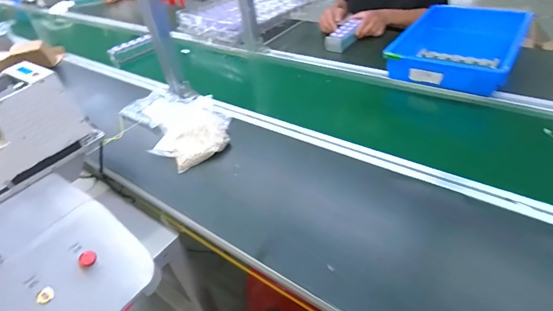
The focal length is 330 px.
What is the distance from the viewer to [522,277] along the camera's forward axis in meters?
0.49

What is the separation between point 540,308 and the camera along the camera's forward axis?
44.4 cm

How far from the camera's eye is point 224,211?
3.079 feet

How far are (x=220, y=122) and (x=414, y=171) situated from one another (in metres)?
0.47

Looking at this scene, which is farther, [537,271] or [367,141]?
[367,141]

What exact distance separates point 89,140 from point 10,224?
20.8cm

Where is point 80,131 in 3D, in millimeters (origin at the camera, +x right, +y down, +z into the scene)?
(-409, -51, 700)

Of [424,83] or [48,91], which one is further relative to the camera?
[424,83]

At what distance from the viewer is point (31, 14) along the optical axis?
222.5 centimetres

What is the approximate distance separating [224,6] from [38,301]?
1282 millimetres

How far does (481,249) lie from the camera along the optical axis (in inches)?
22.66

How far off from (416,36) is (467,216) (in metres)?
0.63

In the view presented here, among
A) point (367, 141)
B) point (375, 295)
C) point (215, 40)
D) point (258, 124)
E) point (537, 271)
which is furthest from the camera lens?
point (215, 40)

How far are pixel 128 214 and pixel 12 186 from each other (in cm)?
22.1

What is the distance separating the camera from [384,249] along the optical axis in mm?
732

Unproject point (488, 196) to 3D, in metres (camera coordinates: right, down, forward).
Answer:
(0.387, 0.076, 0.593)

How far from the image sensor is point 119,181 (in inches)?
32.04

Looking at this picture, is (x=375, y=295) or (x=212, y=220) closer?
(x=375, y=295)

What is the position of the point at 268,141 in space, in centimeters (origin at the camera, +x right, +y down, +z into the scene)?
(-2.0, -3.7, 89.2)

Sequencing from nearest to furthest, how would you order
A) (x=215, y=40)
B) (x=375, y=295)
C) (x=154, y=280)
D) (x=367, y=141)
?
1. (x=154, y=280)
2. (x=375, y=295)
3. (x=367, y=141)
4. (x=215, y=40)

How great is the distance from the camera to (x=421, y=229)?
691 mm

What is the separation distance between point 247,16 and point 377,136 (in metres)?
0.63

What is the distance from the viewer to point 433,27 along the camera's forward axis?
1.06 metres
